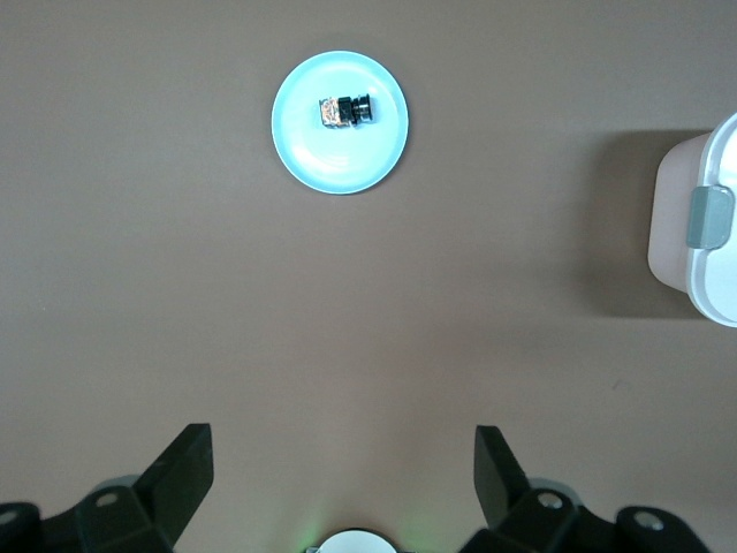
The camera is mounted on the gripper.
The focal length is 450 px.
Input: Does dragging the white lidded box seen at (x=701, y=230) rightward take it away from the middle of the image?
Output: Yes
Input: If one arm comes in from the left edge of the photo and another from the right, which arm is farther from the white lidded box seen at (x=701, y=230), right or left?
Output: Left
